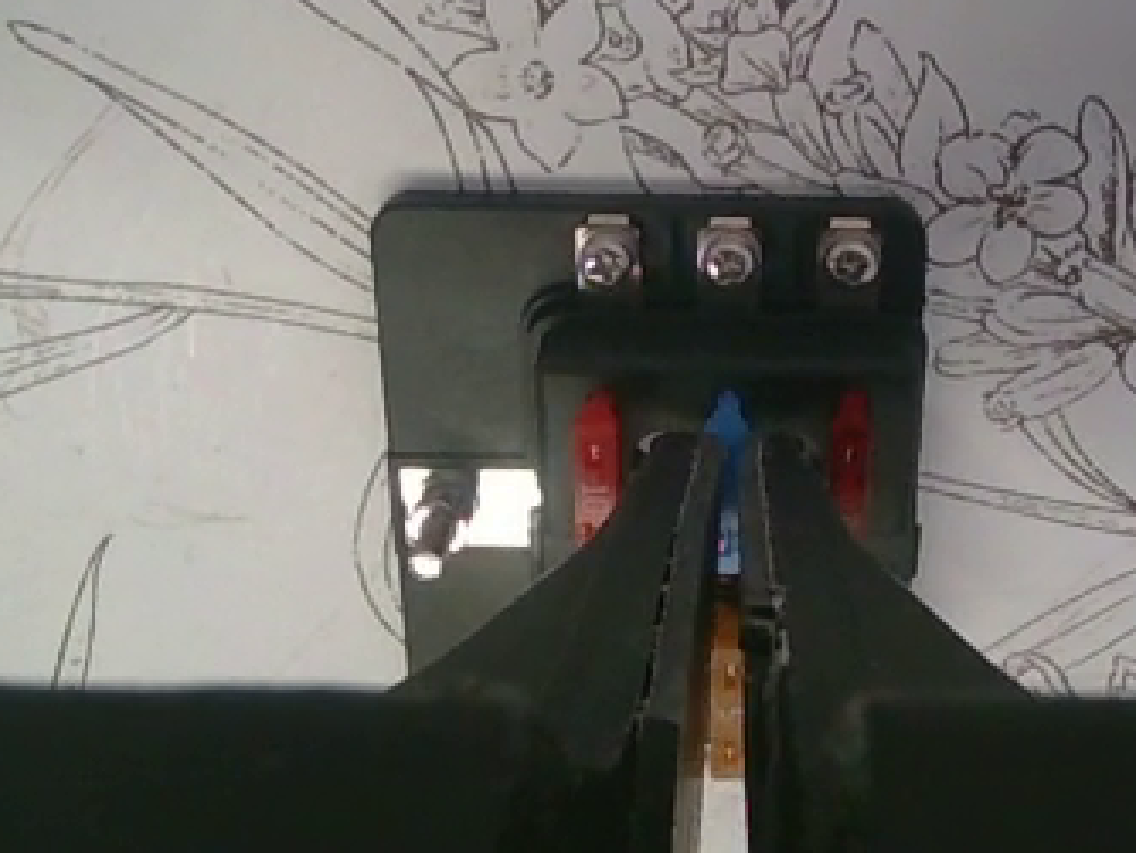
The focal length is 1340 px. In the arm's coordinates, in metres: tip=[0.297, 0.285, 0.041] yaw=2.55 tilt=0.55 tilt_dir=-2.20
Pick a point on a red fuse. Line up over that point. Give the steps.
Red fuse: at (600, 446)
Where the gripper would land: (693, 407)
Gap right in the image ~ -0.011 m
Gap up in the image ~ -0.004 m
Image right, in the arm's axes = (cos(yaw), sin(yaw)) = (cos(2.55), sin(2.55)) = (-0.830, 0.558)
Image up, in the arm's axes = (-sin(yaw), cos(yaw)) = (-0.558, -0.830)
Move = gap right * image right + gap up * image up = -0.011 * (-0.830, 0.558) + (-0.004) * (-0.558, -0.830) = (0.011, -0.003) m
Goal = tip + move = (0.297, 0.285) + (0.011, -0.003) = (0.308, 0.282) m
Length of the move = sqrt(0.011**2 + (-0.003)**2) = 0.011 m
Lined up before the move (within 0.02 m)? 0.011 < 0.02, so yes
